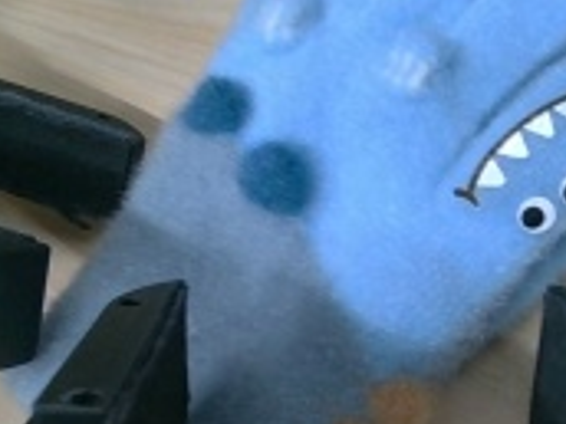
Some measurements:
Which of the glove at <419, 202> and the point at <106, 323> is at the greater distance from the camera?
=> In this photo, of the glove at <419, 202> and the point at <106, 323>, the more distant one is the glove at <419, 202>.
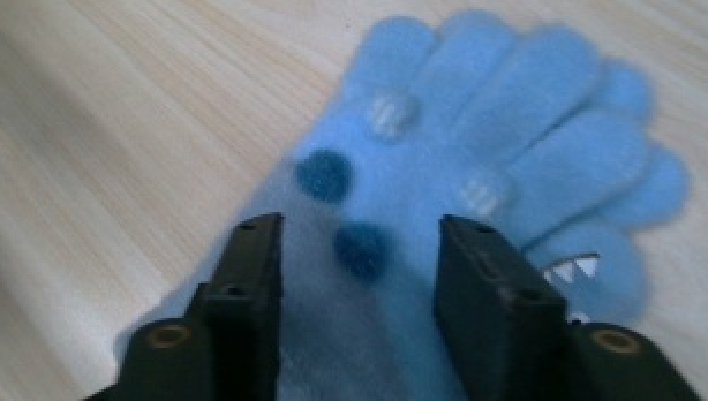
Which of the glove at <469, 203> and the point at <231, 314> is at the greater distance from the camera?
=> In this photo, of the glove at <469, 203> and the point at <231, 314>, the more distant one is the glove at <469, 203>.
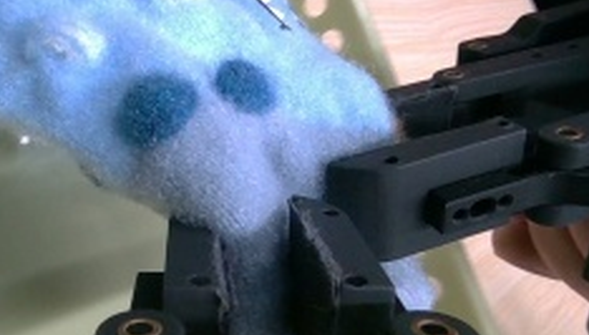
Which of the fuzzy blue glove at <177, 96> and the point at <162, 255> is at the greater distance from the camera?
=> In this photo, of the fuzzy blue glove at <177, 96> and the point at <162, 255>, the more distant one is the point at <162, 255>.
